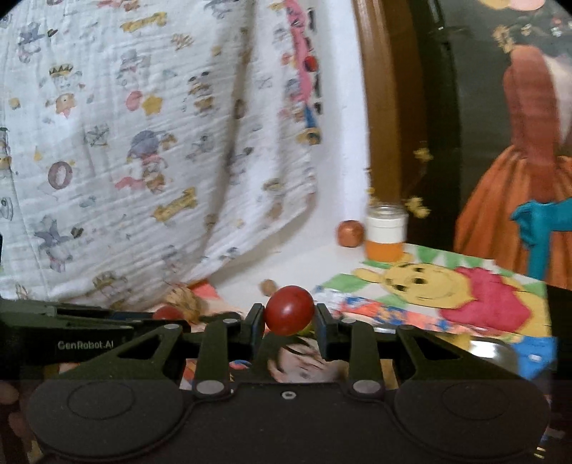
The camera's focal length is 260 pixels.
The depth of the point at [389, 135] exceeds that of the Winnie-the-Pooh mat @ [447, 289] by 13.5 centimeters.
The depth of the point at [390, 295] exceeds that of the point at [141, 290] by 5.6 centimeters.
The depth of the point at [476, 350] exceeds that of the point at [250, 328] by 12.0 centimeters.
The depth of the point at [512, 168] exceeds that of the point at [475, 363] by 42.1 centimeters.
The point at [390, 295] lies at a distance from the Winnie-the-Pooh mat @ [447, 289] of about 10.2 centimeters.
Taking depth into account, the point at [250, 328] and the point at [475, 363] are 8.5 centimeters apart.
